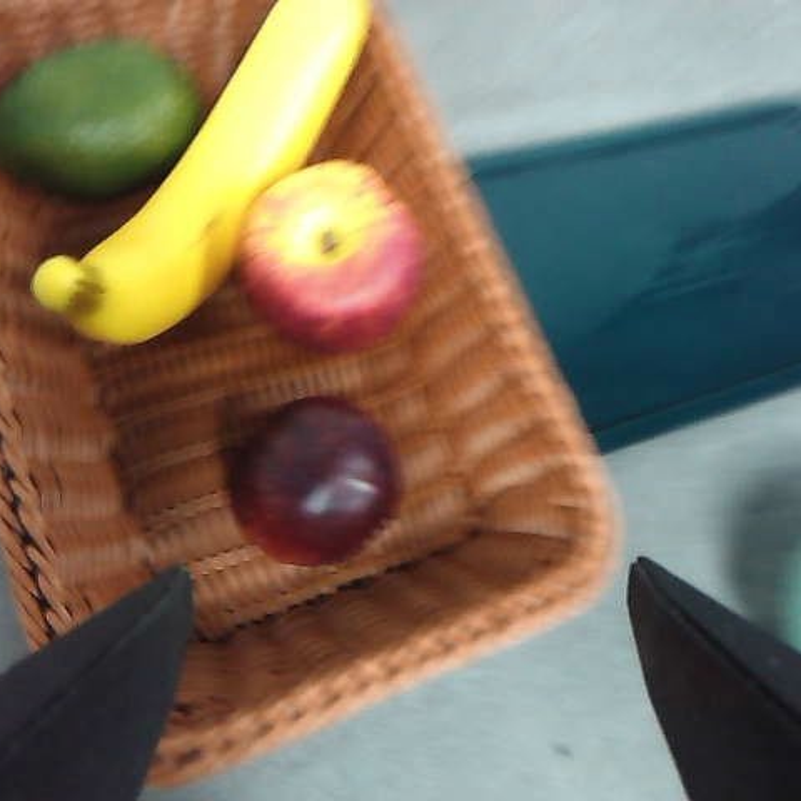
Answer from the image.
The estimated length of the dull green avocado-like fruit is 0.081 m.
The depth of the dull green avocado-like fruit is 0.287 m.
